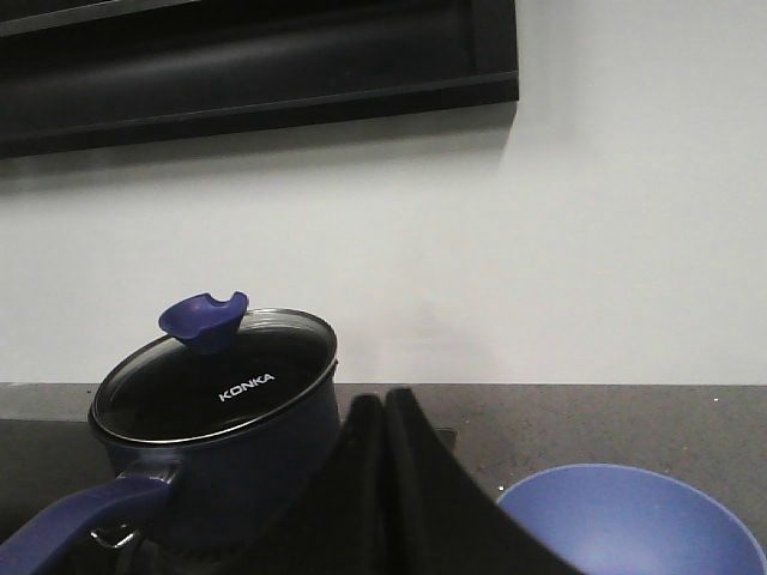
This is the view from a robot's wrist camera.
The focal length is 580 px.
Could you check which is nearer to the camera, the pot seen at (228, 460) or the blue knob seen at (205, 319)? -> Looks like the pot.
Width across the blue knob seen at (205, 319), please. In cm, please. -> 5.7 cm, roughly.
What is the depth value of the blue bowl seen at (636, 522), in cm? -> It's about 38.7 cm away.
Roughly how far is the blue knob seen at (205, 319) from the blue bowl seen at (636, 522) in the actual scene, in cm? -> Close to 32.0 cm.
